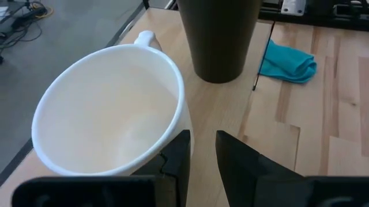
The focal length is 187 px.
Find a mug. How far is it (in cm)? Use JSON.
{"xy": [180, 129], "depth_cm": 10.4}
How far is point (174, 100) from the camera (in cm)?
14.4
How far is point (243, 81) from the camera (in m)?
0.208
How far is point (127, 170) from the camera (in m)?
0.087
